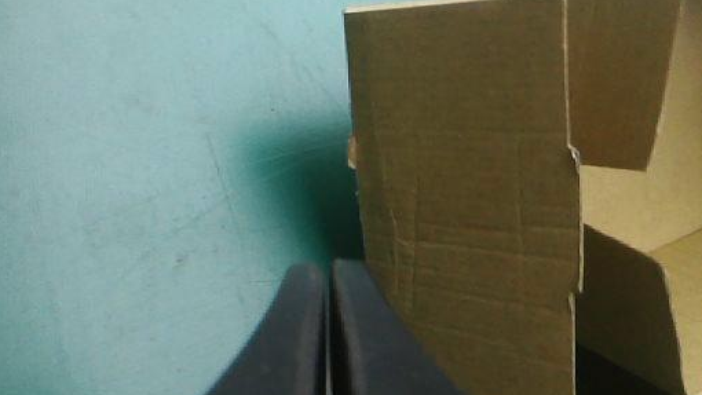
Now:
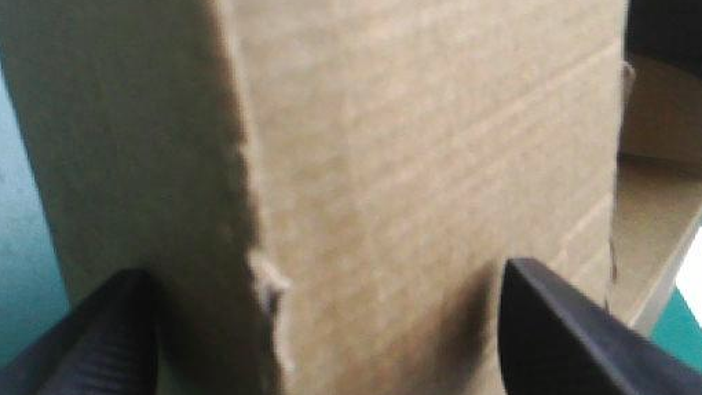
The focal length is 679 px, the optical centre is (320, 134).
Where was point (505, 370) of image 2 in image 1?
on the gripper
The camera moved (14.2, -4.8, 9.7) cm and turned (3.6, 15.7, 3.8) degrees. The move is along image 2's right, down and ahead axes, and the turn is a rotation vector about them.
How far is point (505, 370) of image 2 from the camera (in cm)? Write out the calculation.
Same point in image 1: it moves with the camera, so can't triangulate
Depth by eye: about 11.6 cm
